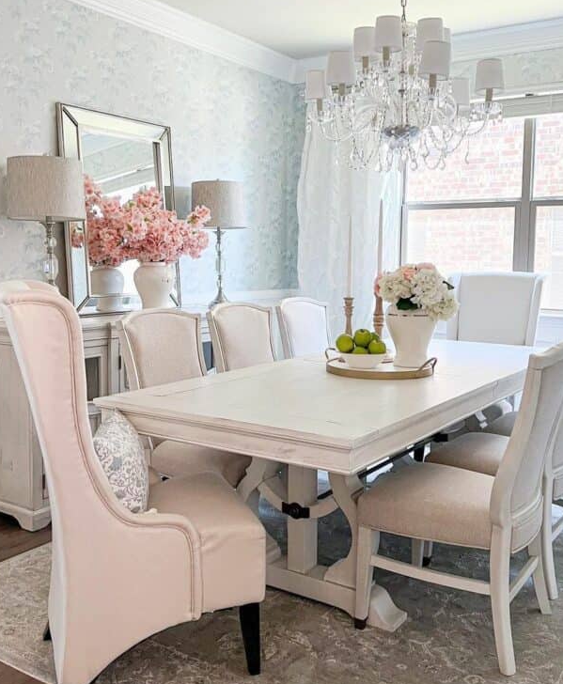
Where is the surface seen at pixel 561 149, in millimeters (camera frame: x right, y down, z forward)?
(1761, -1209, 4474)

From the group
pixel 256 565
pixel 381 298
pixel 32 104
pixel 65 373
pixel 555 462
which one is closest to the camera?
pixel 65 373

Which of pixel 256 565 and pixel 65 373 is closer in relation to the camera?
pixel 65 373

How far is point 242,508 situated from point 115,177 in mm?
2392

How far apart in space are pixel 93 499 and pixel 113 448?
0.21m

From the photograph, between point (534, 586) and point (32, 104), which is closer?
point (534, 586)

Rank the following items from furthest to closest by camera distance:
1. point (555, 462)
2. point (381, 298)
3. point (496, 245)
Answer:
point (496, 245)
point (381, 298)
point (555, 462)

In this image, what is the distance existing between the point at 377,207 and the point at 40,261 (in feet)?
7.66

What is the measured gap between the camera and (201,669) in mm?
2104

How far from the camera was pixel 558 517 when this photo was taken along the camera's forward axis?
3.17 m

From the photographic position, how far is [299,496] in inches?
100

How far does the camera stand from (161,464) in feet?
9.30

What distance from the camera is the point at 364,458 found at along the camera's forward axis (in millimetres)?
1896

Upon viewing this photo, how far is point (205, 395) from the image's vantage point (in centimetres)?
242

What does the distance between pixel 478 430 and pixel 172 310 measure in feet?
5.04

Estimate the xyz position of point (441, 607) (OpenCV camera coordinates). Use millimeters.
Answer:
(546, 906, 2478)

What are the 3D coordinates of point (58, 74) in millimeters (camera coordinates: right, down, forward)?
(-1105, -1328, 3599)

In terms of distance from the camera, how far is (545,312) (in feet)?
15.0

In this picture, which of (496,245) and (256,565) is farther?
(496,245)

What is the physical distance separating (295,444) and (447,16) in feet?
10.8

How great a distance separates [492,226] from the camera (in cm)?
478

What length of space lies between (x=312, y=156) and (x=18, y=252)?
239 centimetres

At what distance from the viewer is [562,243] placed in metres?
4.53
